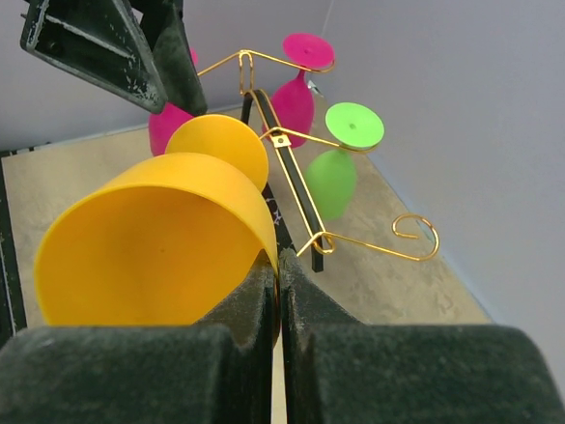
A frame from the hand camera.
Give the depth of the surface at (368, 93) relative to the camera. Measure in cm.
Around 82.8cm

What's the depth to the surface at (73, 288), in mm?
Around 137mm

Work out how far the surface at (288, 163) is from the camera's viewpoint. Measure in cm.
Around 43.6cm

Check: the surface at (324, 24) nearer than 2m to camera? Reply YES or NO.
YES

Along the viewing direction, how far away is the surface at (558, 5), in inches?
Around 19.0in

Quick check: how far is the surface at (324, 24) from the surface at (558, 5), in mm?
Around 500mm

